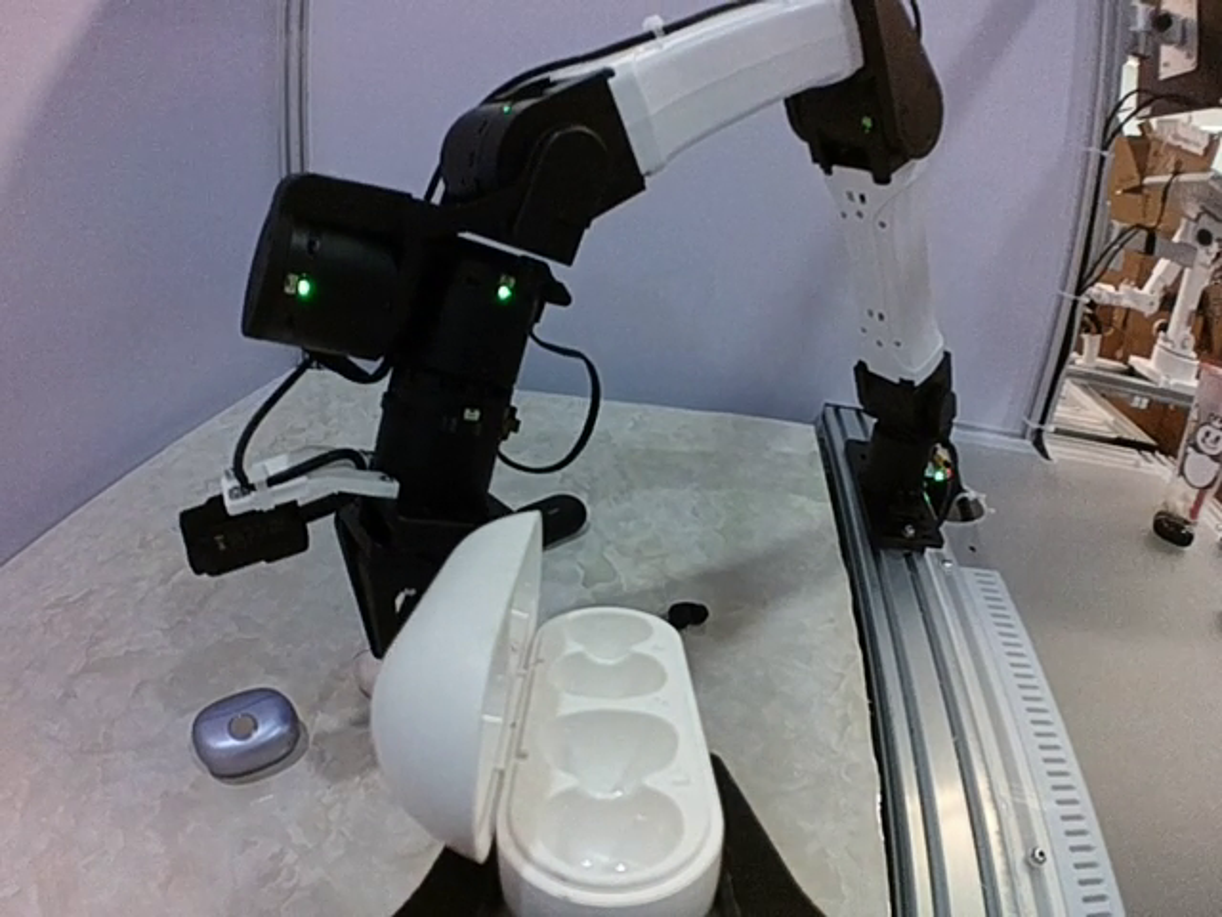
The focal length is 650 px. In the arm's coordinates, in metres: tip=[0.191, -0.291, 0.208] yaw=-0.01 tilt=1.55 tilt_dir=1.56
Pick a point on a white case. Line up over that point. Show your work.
White case: pixel (583, 784)
Spot straight below the gripper: (608, 785)
Error right in the picture ≈ -0.004 m
Error up in the picture ≈ -0.016 m
Picture right, in the arm's axes = (cos(yaw), sin(yaw)) = (cos(-0.01), sin(-0.01)) = (1.000, -0.010)
Picture up, in the arm's axes = (-sin(yaw), cos(yaw)) = (0.010, 1.000)
Move = error right · picture right + error up · picture up = -0.004 · (1.000, -0.010) + (-0.016) · (0.010, 1.000) = (-0.004, -0.016) m
Goal = tip + move = (0.191, -0.291) + (-0.004, -0.016) = (0.187, -0.307) m
Distance to move = √((-0.004)² + (-0.016)²) = 0.016 m
Lined up before the move (within 0.02 m)? 0.016 < 0.02, so yes
